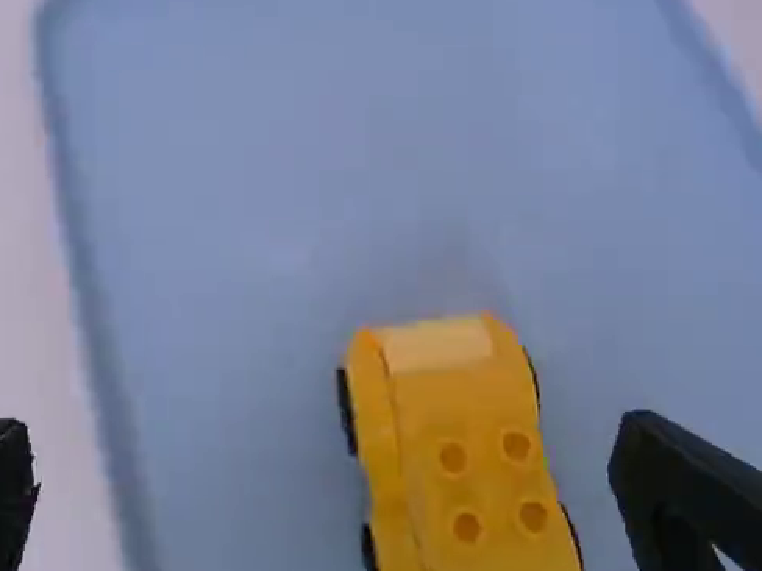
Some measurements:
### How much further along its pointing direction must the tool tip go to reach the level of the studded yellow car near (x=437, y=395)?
Roughly 2 inches

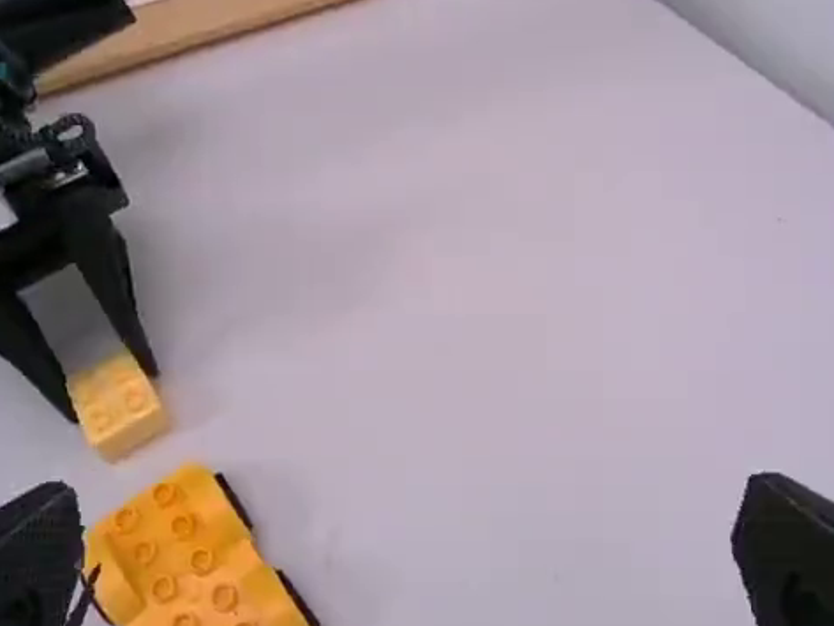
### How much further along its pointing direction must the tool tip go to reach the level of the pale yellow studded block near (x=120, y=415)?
Roughly 6 inches

